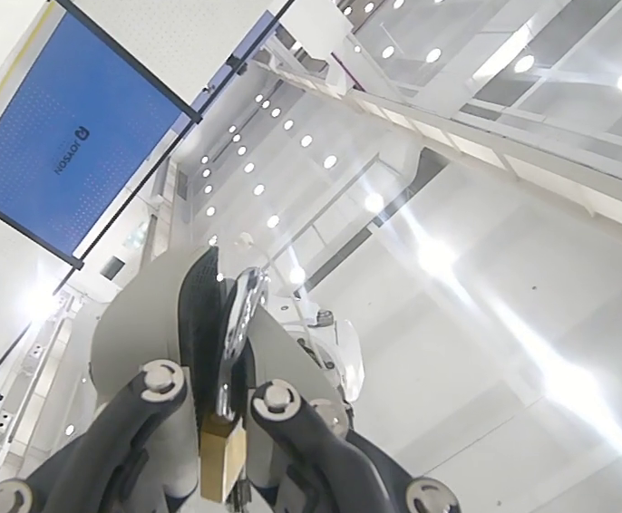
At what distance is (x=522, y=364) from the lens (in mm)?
7856

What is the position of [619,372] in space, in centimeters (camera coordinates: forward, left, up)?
(711.3, -462.8, -176.2)

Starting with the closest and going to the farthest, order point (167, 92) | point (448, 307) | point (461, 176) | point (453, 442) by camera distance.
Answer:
point (167, 92) < point (453, 442) < point (448, 307) < point (461, 176)

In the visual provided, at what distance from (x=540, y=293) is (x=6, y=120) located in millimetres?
8233

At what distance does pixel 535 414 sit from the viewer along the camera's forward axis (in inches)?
297.09

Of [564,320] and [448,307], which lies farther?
[448,307]

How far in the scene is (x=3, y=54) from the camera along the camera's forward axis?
51.5 centimetres

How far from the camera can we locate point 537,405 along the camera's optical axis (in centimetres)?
758.5

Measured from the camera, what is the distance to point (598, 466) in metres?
6.696

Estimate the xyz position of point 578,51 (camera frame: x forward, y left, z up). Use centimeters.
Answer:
(820.5, -447.3, 344.2)

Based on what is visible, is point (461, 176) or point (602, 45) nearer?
point (602, 45)

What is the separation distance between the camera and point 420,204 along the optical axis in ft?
32.227

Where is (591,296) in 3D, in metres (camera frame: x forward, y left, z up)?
(7.739, -4.505, -0.668)

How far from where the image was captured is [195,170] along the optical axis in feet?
40.993

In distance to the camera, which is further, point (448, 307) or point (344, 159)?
point (344, 159)

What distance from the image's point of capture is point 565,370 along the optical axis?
7.519 m

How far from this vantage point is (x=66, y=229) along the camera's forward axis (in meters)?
3.366

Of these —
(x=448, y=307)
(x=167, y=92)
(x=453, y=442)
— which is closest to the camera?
(x=167, y=92)

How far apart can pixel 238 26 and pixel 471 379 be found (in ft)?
23.281

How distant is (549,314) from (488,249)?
157.2 cm

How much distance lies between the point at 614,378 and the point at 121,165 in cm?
760.5

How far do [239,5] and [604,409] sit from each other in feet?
24.593

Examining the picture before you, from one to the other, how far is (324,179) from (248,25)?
7.562 m
